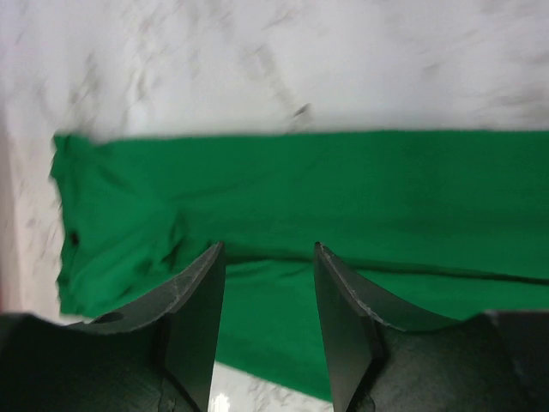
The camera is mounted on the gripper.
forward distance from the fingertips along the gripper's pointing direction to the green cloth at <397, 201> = 7 centimetres.
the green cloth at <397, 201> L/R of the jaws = Right.
